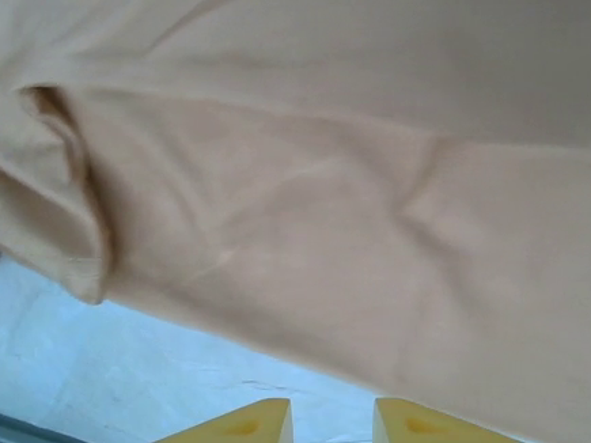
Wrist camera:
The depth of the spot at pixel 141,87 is 17.2 cm.
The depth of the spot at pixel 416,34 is 12.7 cm.
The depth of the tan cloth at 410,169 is 14.6 cm.
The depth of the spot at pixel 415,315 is 17.2 cm.
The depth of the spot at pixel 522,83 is 12.2 cm.
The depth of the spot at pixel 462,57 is 12.5 cm.
